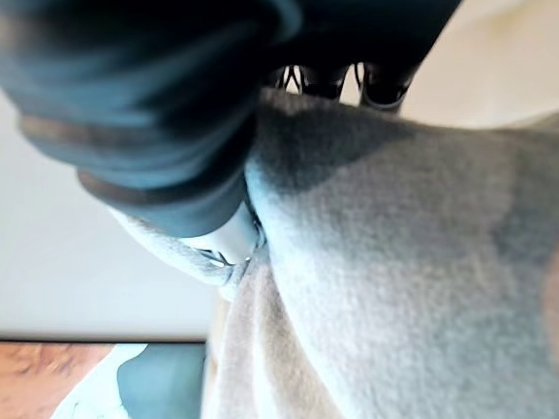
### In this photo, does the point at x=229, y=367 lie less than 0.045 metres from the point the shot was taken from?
No.

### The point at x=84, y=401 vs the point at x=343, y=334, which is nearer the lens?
point at x=343, y=334

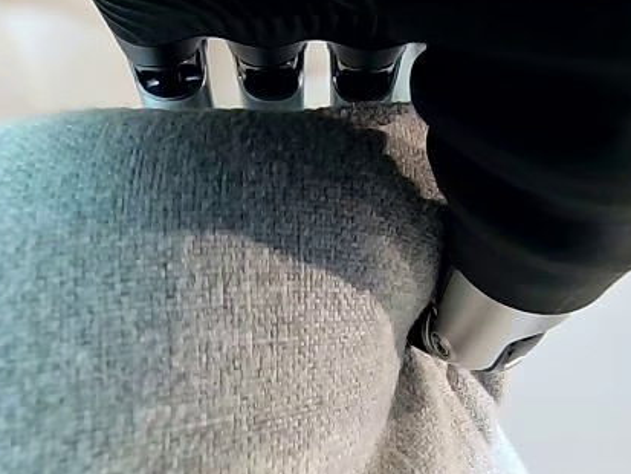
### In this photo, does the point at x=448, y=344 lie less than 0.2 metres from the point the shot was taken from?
Yes.

